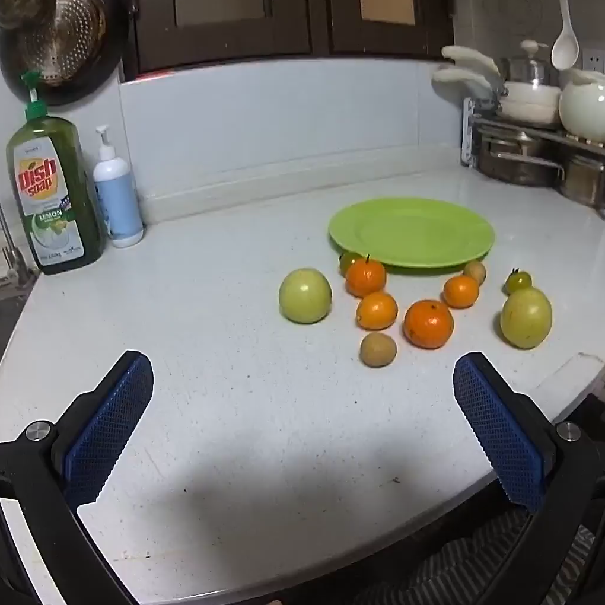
In a mirror-image copy of the picture, is the large orange @ column 427, row 325 farther right than the pale green apple-like fruit @ column 305, row 296?
No.
Split the photo with one vertical cut so the large orange @ column 427, row 325 and the pale green apple-like fruit @ column 305, row 296 land in different parts: is the pale green apple-like fruit @ column 305, row 296 in the right or left part?
Left.
To bring the green plate @ column 401, row 231 to the middle of the view, should the viewport pan right or left?
Right.
